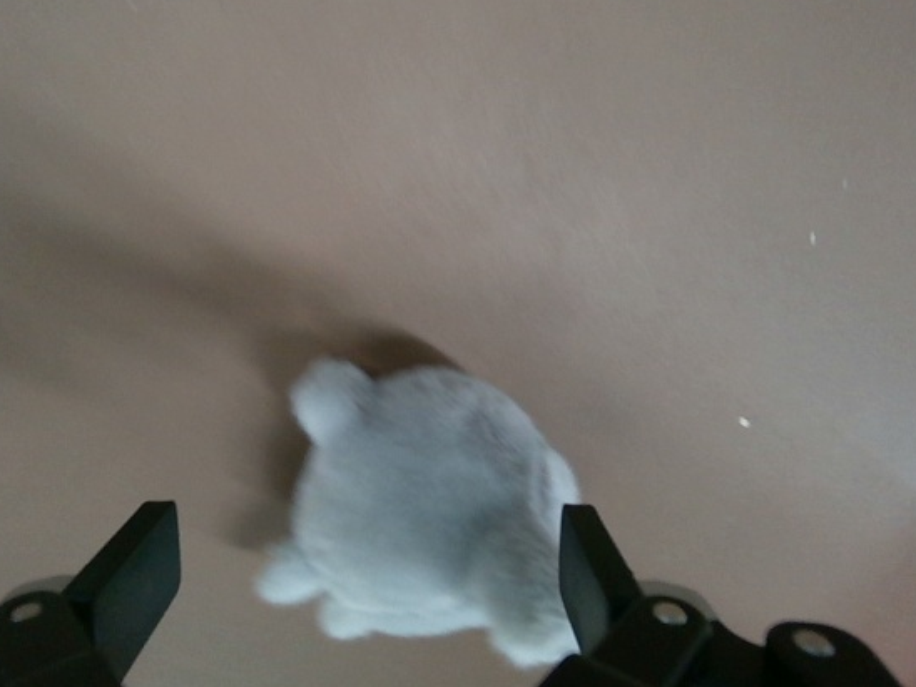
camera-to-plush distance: 19.3 cm
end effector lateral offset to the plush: right: 1.7 cm
